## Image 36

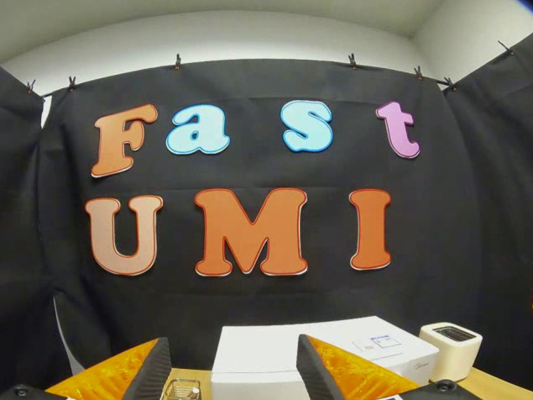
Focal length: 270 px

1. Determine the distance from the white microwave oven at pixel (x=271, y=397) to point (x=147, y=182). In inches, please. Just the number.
32.5
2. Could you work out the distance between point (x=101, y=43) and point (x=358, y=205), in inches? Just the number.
61.2
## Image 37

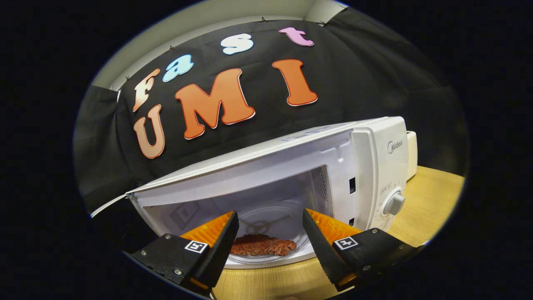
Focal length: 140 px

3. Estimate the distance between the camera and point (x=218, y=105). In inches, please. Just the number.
21.2
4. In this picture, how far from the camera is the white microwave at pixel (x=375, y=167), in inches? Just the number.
3.7
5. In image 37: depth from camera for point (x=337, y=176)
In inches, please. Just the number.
4.8
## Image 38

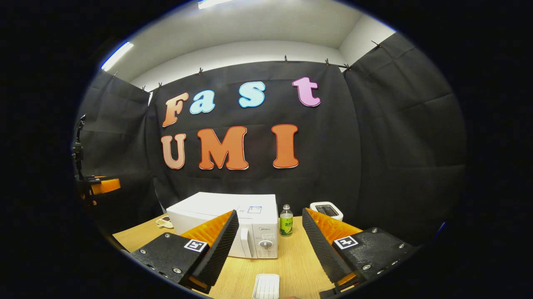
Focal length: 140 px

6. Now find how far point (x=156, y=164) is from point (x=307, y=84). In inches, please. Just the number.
54.9
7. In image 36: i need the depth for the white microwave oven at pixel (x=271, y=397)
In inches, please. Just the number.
12.6
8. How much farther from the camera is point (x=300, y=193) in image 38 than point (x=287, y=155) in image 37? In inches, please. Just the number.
26.6
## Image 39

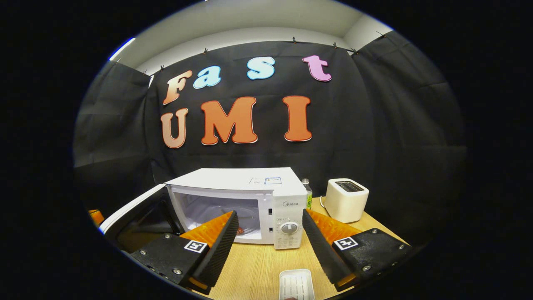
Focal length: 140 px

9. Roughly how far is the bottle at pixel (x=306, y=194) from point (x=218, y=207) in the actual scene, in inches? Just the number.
16.6
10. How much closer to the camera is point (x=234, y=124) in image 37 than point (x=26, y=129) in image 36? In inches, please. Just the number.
8.6
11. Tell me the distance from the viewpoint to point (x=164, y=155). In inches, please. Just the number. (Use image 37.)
22.0
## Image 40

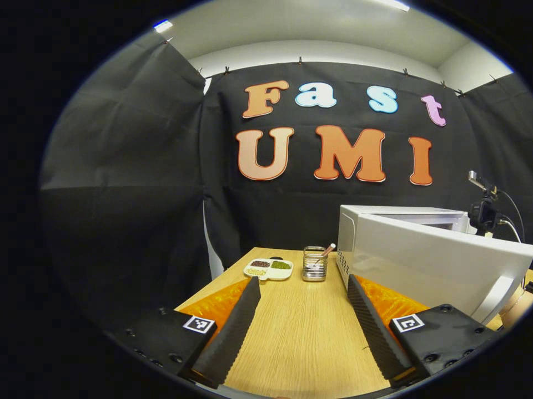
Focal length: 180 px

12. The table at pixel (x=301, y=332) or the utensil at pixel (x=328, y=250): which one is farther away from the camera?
utensil
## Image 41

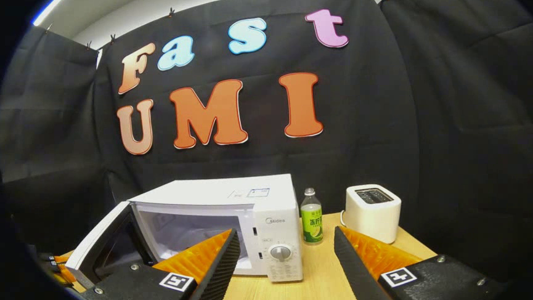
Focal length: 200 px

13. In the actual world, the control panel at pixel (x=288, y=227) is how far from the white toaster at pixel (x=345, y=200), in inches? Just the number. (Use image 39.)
9.7
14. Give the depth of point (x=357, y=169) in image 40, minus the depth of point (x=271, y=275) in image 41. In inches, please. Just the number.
17.1
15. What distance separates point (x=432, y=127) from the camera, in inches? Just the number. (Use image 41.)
25.2
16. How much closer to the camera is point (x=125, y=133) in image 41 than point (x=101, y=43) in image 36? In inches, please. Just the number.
5.4
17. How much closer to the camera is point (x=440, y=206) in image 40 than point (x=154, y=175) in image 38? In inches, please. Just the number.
7.3
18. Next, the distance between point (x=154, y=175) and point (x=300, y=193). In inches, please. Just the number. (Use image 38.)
46.5
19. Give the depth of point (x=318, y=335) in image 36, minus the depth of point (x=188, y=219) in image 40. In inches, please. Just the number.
-14.3
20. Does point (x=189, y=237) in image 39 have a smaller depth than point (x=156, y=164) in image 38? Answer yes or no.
Yes
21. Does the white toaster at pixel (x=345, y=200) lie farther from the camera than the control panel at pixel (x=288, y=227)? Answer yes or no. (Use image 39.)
Yes
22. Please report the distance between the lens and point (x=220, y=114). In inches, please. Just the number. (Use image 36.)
38.0
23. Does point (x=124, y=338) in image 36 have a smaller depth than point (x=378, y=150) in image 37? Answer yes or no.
No
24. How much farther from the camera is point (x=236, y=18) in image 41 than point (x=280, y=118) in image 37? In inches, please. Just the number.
9.3
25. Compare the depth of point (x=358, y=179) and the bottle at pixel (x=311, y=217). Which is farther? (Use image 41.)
point (x=358, y=179)
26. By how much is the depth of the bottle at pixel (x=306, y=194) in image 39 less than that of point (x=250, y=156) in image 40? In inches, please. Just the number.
25.8
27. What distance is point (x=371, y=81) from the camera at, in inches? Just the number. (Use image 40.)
28.7
